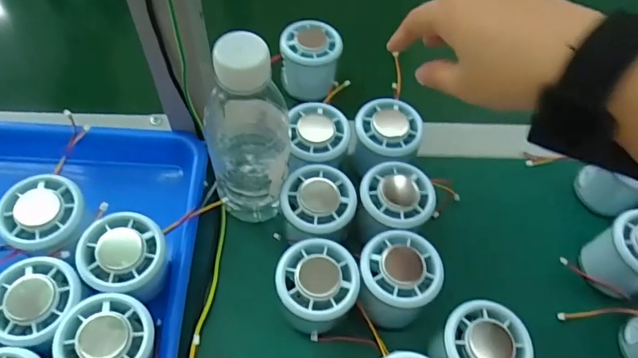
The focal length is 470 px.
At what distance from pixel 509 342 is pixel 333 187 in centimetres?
16.0

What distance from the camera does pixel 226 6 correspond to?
74.1 centimetres

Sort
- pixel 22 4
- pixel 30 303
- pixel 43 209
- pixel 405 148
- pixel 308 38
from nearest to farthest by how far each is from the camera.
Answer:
pixel 30 303 → pixel 43 209 → pixel 405 148 → pixel 308 38 → pixel 22 4

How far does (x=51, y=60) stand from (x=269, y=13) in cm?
87.1

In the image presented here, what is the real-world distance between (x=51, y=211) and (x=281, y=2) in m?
0.543

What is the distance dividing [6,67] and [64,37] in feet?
0.564

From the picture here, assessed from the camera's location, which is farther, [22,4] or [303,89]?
[22,4]

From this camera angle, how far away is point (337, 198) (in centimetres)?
35.3

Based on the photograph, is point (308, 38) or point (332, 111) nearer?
point (332, 111)

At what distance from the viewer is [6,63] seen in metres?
1.217

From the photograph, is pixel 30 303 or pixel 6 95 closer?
pixel 30 303

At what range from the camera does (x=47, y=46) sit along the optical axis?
50.52 inches

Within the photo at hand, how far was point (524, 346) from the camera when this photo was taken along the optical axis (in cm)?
30.8

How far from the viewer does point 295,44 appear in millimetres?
438

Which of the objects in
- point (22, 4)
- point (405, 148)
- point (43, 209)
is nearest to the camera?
point (43, 209)

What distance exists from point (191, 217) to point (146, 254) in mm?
53

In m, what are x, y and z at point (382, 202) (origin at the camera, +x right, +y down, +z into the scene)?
(0.048, 0.018, 0.355)

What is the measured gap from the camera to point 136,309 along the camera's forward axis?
0.993 ft

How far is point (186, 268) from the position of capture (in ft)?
1.150

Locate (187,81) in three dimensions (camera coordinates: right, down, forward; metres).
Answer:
(-0.096, -0.071, 0.340)

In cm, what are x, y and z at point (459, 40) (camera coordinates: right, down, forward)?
(7.6, -7.5, 25.1)

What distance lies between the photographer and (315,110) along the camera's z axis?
0.395 metres
